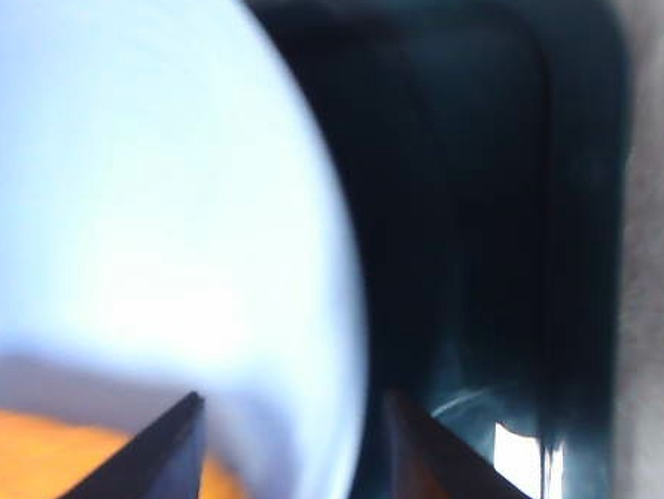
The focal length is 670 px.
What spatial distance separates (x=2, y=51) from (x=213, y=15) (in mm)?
82

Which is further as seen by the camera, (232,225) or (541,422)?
(232,225)

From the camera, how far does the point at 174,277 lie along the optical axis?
0.579 ft

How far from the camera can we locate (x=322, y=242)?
5.91 inches

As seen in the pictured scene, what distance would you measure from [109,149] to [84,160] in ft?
0.037

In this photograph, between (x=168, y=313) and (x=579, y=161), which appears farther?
(x=168, y=313)

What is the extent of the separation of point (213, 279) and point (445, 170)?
0.214 feet

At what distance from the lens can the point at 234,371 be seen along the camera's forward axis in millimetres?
168

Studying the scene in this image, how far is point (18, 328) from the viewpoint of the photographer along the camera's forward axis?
0.696ft

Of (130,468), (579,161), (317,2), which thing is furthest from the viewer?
(317,2)

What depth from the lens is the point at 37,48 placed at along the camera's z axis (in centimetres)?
18.8

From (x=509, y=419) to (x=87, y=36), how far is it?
0.467 ft

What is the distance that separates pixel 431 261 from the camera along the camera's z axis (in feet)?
0.474

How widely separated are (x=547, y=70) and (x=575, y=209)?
0.087 ft

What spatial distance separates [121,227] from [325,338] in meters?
0.071

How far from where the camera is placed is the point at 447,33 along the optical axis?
0.136m

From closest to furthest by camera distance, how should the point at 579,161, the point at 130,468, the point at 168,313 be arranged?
the point at 130,468, the point at 579,161, the point at 168,313

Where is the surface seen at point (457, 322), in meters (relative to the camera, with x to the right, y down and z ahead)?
(0.026, 0.015, 0.143)

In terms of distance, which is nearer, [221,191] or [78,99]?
[221,191]

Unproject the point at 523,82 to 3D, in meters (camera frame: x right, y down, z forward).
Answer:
(0.037, -0.032, 0.132)

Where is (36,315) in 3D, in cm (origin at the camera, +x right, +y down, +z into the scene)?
(-9.3, 2.1, 20.7)

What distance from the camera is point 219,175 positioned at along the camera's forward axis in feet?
0.536

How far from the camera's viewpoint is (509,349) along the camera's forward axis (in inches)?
5.43
